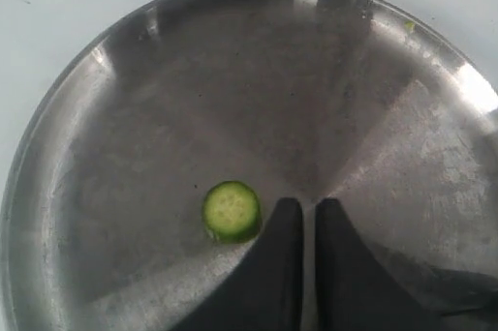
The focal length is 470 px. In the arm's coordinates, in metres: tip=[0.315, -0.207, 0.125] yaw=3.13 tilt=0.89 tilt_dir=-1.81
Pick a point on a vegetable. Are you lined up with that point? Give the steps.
Vegetable: pixel (233, 211)
Where the gripper would land if lowered vertically: (242, 290)
Gap right in the image ≈ -0.007 m
Gap up in the image ≈ 0.032 m
Image right, in the arm's axes = (cos(yaw), sin(yaw)) = (cos(3.13), sin(3.13)) = (-1.000, 0.012)
Image up, in the arm's axes = (-sin(yaw), cos(yaw)) = (-0.012, -1.000)
Move = gap right × image right + gap up × image up = -0.007 × (-1.000, 0.012) + 0.032 × (-0.012, -1.000) = (0.007, -0.032) m
Target = tip + move = (0.315, -0.207) + (0.007, -0.032) = (0.322, -0.239) m
Length of the move = √(0.007² + (-0.032)²) = 0.033 m
Lined up (within 0.02 m)? 0.033 ≥ 0.02, so no
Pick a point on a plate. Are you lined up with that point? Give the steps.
Plate: pixel (141, 89)
Where the gripper would land if lowered vertically: (242, 290)
Gap right in the image ≈ -0.056 m
Gap up in the image ≈ 0.090 m
Image right, in the arm's axes = (cos(yaw), sin(yaw)) = (cos(3.13), sin(3.13)) = (-1.000, 0.012)
Image up, in the arm's axes = (-sin(yaw), cos(yaw)) = (-0.012, -1.000)
Move = gap right × image right + gap up × image up = -0.056 × (-1.000, 0.012) + 0.090 × (-0.012, -1.000) = (0.055, -0.091) m
Target = tip + move = (0.315, -0.207) + (0.055, -0.091) = (0.370, -0.298) m
Length of the move = √(0.055² + (-0.091)²) = 0.106 m
Lined up (within 0.02 m)? 0.106 ≥ 0.02, so no
